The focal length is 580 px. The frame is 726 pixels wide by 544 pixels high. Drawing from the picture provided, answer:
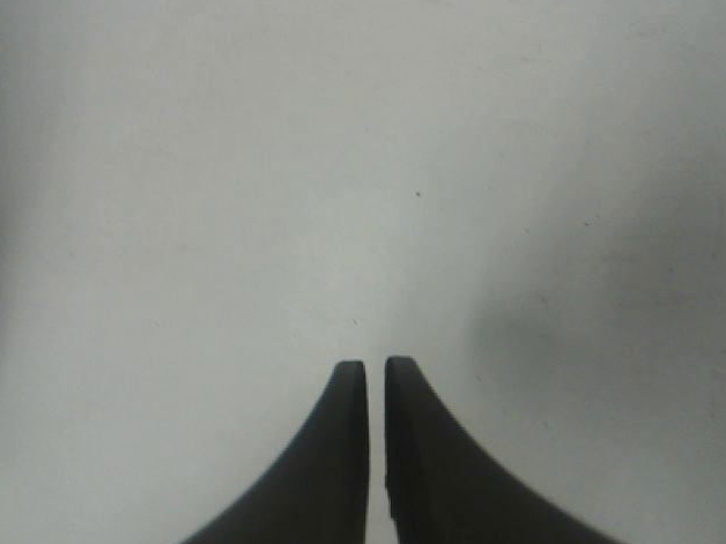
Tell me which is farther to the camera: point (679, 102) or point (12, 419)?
point (12, 419)

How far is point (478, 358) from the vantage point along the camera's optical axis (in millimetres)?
205

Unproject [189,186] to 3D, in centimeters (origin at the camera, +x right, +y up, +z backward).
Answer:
(-6.8, 3.4, -22.5)

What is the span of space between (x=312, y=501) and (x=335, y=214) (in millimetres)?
152

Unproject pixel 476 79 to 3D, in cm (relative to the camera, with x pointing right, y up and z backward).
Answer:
(4.0, 6.9, -20.3)

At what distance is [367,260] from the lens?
212 millimetres

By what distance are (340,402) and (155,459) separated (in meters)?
0.163

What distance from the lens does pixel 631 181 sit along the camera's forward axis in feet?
0.637

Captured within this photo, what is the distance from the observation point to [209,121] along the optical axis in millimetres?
223

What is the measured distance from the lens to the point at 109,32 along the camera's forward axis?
0.759 ft

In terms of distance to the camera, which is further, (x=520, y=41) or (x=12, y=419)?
(x=12, y=419)

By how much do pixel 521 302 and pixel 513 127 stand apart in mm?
61

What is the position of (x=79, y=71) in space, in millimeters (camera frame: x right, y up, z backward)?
(-115, 82, -234)

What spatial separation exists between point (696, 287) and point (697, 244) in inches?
0.55

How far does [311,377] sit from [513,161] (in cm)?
10.7

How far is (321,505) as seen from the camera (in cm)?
7.0

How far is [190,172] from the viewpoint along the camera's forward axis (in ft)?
0.739

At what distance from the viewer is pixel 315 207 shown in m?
0.215

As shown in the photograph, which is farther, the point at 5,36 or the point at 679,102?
the point at 5,36

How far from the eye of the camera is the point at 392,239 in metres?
0.210

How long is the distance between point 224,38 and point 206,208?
66 mm
